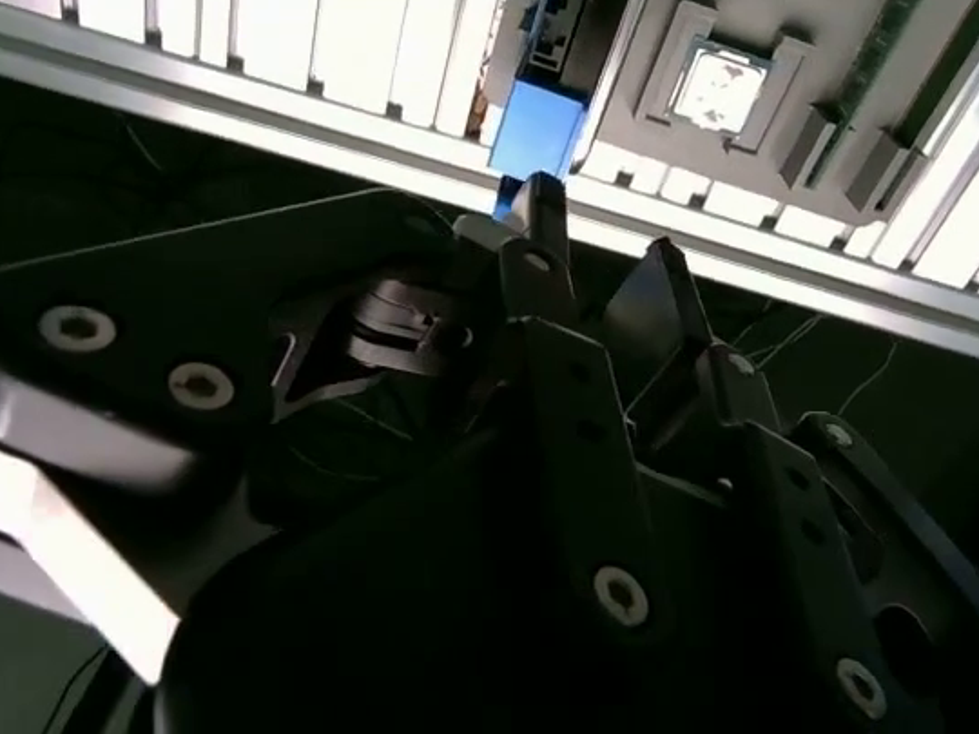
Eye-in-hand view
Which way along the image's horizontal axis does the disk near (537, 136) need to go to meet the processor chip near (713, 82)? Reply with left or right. Right
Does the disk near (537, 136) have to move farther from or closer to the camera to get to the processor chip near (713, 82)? Farther
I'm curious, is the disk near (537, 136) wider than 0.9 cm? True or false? True
